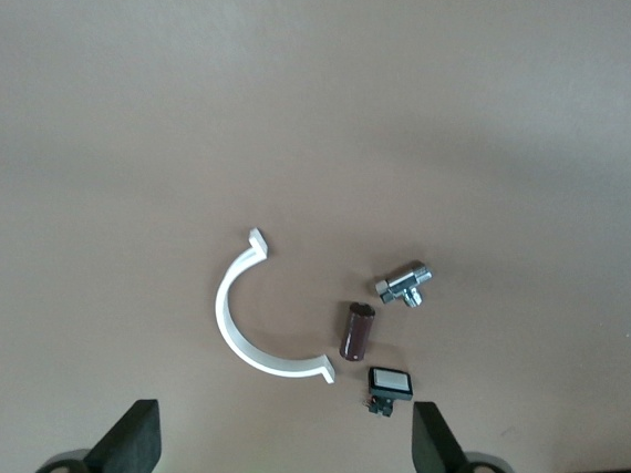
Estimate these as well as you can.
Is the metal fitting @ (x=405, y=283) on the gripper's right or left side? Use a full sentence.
Relative to the gripper, the metal fitting @ (x=405, y=283) is on the right.

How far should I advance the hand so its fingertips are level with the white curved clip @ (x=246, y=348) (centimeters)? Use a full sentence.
Along the tool axis, the white curved clip @ (x=246, y=348) sits beyond the tool tip by 33.0 centimeters.

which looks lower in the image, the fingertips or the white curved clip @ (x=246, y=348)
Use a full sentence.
The fingertips are lower in the image.

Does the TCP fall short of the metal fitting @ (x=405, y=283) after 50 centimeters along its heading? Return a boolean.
false

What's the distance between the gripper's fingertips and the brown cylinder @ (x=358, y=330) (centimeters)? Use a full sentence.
Measured at the fingertips, my distance to the brown cylinder @ (x=358, y=330) is 31.1 centimeters.

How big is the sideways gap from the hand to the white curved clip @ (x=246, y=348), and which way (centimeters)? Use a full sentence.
The lateral move that lines the hand up with the white curved clip @ (x=246, y=348) is 6.8 centimeters left.

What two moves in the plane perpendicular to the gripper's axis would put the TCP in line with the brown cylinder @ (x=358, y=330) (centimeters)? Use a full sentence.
To line the gripper up with the brown cylinder @ (x=358, y=330) in its own frame, it should move 5.9 centimeters right and 3.8 centimeters down.

